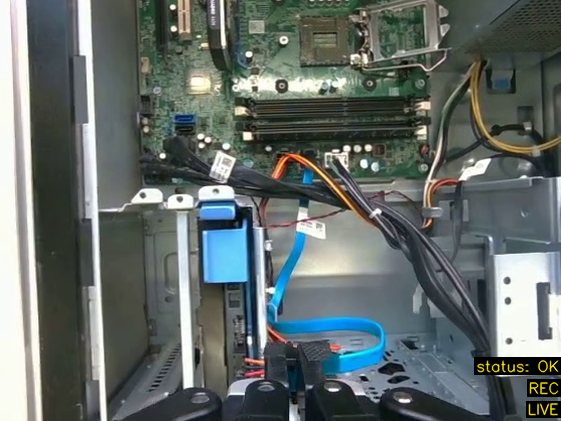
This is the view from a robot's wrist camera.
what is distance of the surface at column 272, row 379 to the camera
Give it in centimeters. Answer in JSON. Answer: {"estimate_cm": 13.0}
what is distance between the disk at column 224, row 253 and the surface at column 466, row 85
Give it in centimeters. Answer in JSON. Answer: {"estimate_cm": 26.3}
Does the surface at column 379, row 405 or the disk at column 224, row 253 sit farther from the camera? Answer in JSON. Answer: {"estimate": "disk at column 224, row 253"}
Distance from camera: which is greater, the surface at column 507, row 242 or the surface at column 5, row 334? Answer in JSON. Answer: {"estimate": "surface at column 5, row 334"}
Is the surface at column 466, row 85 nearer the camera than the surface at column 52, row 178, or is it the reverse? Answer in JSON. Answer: {"estimate": "surface at column 52, row 178"}
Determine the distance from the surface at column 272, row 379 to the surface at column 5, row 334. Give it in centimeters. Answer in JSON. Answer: {"estimate_cm": 32.9}
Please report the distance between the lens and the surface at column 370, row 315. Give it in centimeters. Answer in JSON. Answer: {"estimate_cm": 36.2}
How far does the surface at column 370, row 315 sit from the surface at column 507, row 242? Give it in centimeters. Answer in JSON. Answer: {"estimate_cm": 15.1}
